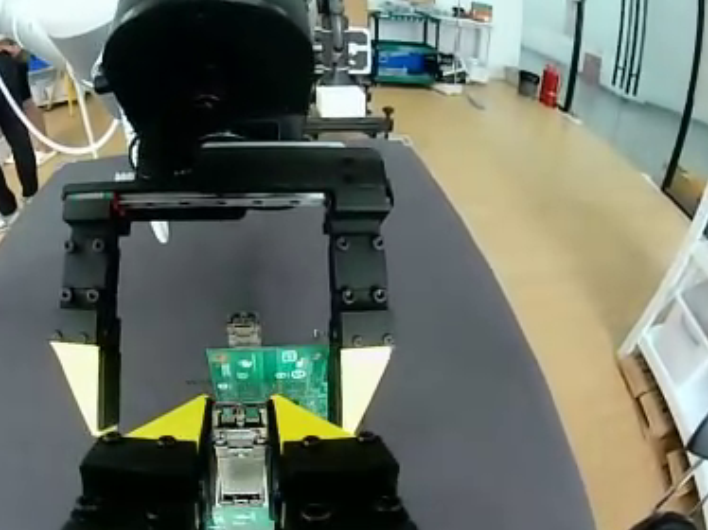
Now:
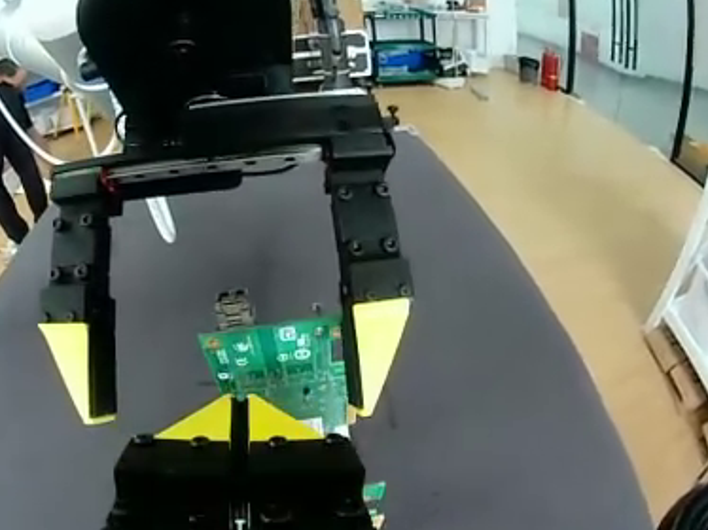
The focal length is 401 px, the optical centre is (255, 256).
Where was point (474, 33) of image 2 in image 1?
[477, 41]
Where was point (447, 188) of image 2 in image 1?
[438, 208]
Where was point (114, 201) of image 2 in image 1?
[123, 223]
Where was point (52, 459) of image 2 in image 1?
[41, 449]
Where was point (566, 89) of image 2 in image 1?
[564, 108]
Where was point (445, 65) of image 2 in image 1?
[445, 71]
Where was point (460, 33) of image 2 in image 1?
[463, 40]
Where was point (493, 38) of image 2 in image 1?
[495, 49]
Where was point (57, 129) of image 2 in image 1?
[51, 101]
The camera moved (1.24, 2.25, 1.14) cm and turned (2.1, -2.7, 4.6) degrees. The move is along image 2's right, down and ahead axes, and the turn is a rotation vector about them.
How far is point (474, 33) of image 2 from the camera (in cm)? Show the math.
Match in image 1: (477, 41)
Lens distortion: too large to triangulate
Depth: about 339.2 cm
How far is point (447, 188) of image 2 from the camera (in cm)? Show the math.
Match in image 1: (438, 208)
Lens distortion: too large to triangulate
Depth: about 49.9 cm
